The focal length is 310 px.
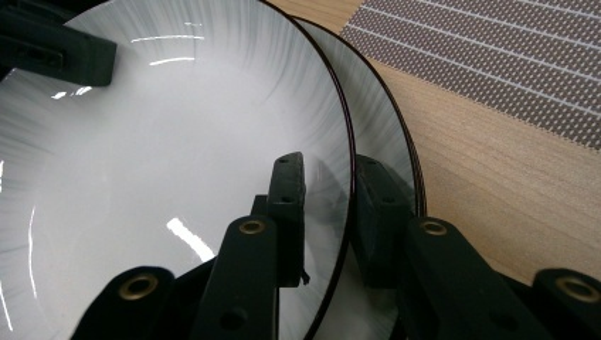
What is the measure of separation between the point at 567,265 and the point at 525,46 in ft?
0.283

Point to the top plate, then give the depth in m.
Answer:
(176, 128), 0.164 m

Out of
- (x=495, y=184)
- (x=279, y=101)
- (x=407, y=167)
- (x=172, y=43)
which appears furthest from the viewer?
(x=172, y=43)

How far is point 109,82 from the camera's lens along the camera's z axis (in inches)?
6.51

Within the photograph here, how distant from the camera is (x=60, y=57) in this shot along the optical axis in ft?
0.405

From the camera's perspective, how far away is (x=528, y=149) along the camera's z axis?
4.44 inches

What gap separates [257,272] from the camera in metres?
0.057

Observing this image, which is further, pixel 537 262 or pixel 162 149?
pixel 162 149

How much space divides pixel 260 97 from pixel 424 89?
0.074 m

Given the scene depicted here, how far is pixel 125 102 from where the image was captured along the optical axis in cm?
17.1

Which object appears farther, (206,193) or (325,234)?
(206,193)

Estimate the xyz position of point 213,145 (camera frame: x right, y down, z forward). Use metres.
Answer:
(-0.043, -0.012, 0.152)

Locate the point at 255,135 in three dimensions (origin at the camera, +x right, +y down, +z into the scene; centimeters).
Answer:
(-2.0, -1.6, 14.1)

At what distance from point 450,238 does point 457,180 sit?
0.061m

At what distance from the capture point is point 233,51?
151 millimetres

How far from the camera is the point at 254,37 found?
0.451ft

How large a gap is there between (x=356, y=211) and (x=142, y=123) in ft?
0.449

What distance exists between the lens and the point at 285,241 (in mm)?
75
